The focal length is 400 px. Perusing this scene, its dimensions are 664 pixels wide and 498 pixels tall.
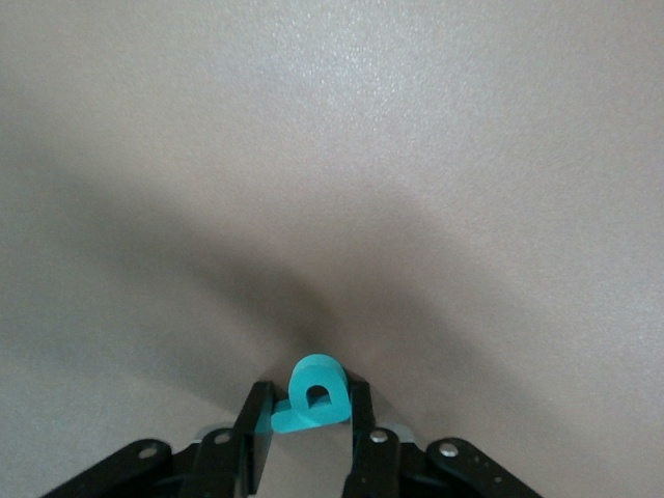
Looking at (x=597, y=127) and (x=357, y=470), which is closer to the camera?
(x=357, y=470)

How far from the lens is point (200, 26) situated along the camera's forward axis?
0.427 feet

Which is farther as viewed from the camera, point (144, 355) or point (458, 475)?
point (144, 355)

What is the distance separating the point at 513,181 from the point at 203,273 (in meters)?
0.114

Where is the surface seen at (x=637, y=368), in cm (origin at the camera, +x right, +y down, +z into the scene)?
(11.4, 4.4, 15.0)

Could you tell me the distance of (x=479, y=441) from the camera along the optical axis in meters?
0.158

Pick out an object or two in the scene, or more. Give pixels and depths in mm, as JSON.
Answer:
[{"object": "teal loop-and-stem letter", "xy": [317, 370], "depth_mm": 141}]

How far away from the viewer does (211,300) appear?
14.9cm

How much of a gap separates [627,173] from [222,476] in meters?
0.156

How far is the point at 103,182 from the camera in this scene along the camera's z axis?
5.55 inches

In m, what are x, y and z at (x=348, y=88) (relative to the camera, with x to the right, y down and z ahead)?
(0.004, -0.055, 0.133)

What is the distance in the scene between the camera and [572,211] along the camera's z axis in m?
0.140

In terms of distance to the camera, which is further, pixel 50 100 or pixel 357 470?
pixel 50 100

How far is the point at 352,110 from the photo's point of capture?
5.30 inches

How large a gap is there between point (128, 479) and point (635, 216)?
0.175m

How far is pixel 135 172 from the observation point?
140 mm

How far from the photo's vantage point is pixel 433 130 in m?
0.135

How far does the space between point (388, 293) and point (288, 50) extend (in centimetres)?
9.0
